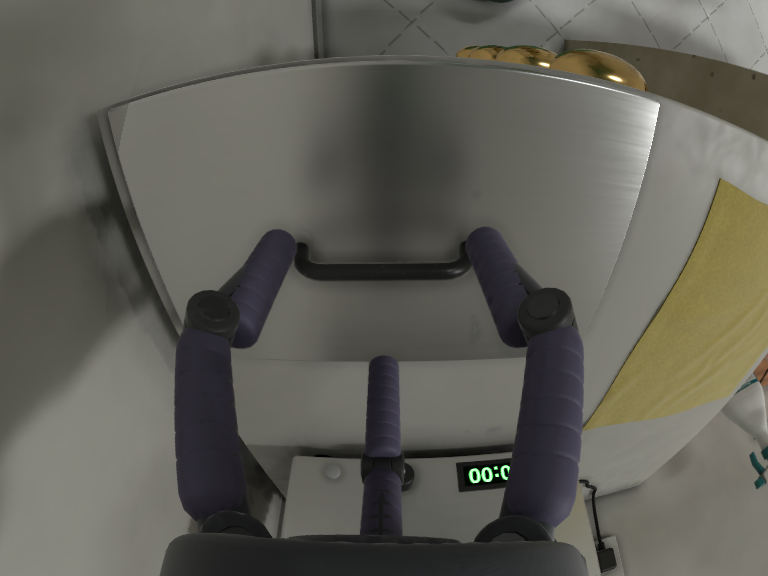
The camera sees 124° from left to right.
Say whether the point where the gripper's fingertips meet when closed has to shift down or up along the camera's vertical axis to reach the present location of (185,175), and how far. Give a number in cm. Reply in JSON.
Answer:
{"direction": "up", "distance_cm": 5.8}

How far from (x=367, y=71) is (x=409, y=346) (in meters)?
0.150

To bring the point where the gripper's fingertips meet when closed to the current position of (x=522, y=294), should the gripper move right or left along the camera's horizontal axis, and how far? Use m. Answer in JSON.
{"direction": "right", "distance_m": 0.036}

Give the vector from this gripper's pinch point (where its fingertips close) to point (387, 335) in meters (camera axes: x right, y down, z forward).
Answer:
(0.003, 0.021, 0.072)

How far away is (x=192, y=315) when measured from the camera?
74 millimetres

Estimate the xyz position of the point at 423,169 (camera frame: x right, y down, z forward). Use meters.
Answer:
(0.017, -0.050, 0.142)

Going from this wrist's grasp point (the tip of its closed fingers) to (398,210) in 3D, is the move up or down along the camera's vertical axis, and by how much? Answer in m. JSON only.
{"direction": "up", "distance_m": 0.040}

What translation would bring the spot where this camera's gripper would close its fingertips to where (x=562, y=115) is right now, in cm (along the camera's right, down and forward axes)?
(7.6, -7.8, -0.7)

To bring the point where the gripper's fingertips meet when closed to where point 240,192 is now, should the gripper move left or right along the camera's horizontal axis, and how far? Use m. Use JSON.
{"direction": "left", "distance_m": 0.064}

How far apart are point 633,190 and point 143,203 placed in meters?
0.248

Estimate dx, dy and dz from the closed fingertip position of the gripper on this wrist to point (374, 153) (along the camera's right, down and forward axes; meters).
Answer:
(-0.003, -0.061, 0.008)

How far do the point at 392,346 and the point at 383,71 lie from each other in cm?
14.8

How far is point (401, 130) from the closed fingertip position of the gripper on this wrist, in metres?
0.069

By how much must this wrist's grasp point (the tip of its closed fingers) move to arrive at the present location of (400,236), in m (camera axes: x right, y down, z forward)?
(0.008, -0.030, 0.032)

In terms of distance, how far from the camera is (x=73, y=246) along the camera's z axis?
15.3 cm

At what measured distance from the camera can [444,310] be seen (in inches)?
7.49

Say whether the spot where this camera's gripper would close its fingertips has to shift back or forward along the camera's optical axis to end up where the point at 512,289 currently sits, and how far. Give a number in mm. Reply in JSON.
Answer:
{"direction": "back", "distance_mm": 41}

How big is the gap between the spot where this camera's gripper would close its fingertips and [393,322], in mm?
68

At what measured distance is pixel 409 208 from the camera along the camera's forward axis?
0.153 m

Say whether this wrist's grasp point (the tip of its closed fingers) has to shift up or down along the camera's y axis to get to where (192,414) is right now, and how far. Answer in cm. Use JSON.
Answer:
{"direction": "down", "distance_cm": 1.9}
